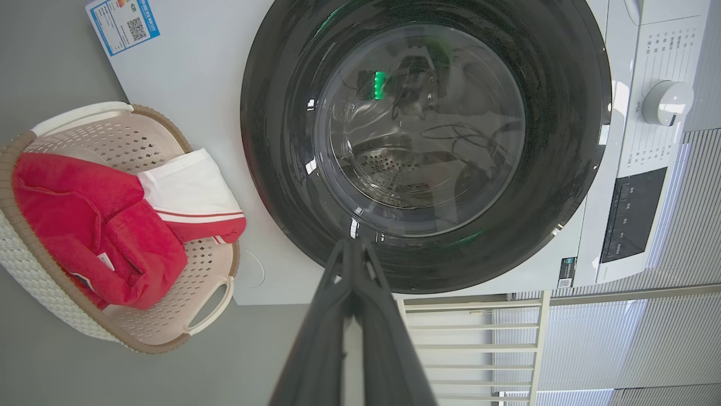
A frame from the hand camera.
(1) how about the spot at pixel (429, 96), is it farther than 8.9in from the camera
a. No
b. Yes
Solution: b
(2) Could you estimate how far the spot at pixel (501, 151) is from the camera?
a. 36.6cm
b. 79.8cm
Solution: a
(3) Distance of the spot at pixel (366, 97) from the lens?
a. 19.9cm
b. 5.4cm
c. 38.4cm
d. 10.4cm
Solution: c
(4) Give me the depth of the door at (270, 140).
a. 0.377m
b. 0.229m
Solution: a
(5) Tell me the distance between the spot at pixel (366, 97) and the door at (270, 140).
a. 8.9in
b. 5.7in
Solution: b
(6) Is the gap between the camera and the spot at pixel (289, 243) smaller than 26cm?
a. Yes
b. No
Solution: b
